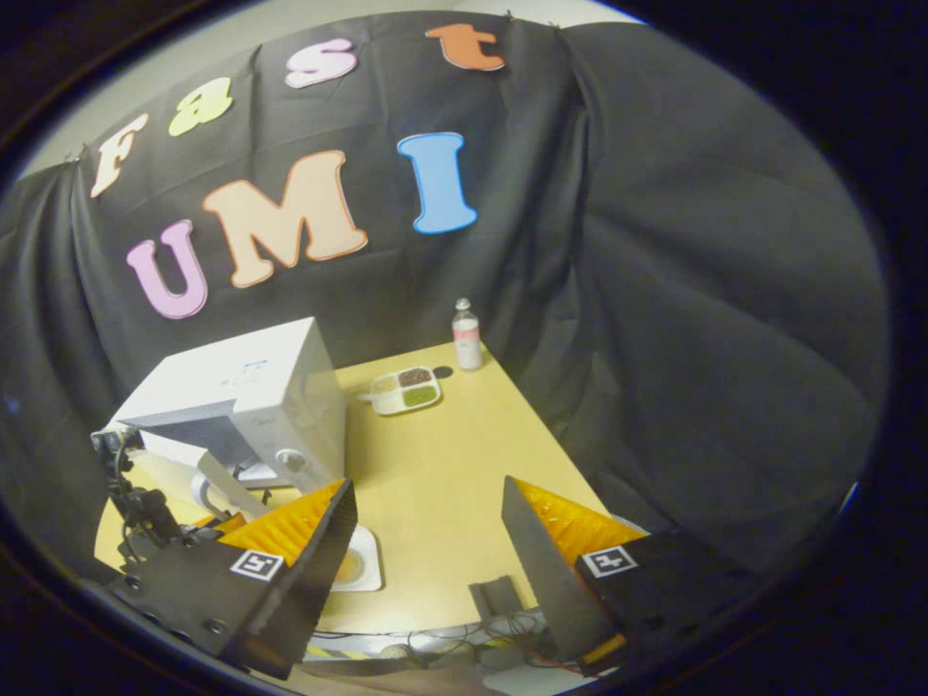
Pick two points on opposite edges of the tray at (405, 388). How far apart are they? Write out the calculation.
True size ≈ 17.0 cm
Edge pixels: (368, 400), (438, 382)
Size in the image = sqrt((438 - 368)^2 + (400 - 382)^2) = 72 px
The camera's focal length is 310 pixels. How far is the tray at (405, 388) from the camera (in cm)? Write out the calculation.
Distance = focal length * true size / size in the image = 310 * 17.0 / 72 = 73.2 cm
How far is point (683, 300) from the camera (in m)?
0.494
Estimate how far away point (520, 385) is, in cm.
102.0
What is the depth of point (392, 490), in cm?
48.1
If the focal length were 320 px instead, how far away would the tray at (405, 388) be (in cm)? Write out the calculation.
Distance = focal length * true size / size in the image = 320 * 17.0 / 72 = 75.6 cm
